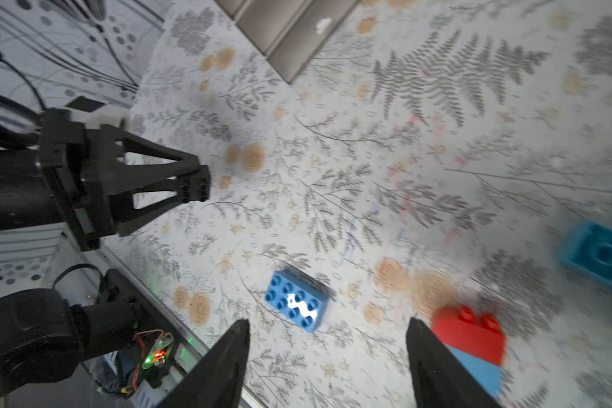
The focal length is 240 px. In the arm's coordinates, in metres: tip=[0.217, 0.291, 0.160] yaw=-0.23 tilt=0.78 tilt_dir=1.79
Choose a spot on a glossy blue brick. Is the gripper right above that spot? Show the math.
Glossy blue brick: at (599, 253)
Going straight down, the gripper lands at: (389, 288)
Gap right in the image ≈ 0.145 m
Gap up in the image ≈ 0.032 m
Image right, in the arm's axes = (cos(yaw), sin(yaw)) = (cos(-0.23), sin(-0.23)) = (0.974, -0.228)
Image up, in the arm's axes = (-sin(yaw), cos(yaw)) = (0.228, 0.974)
Move = gap right × image right + gap up × image up = 0.145 × (0.974, -0.228) + 0.032 × (0.228, 0.974) = (0.149, -0.002) m
Goal = tip + move = (0.217, 0.291) + (0.149, -0.002) = (0.366, 0.289) m
Length of the move = √(0.149² + (-0.002)²) = 0.149 m
Lined up (within 0.02 m)? 0.149 ≥ 0.02, so no
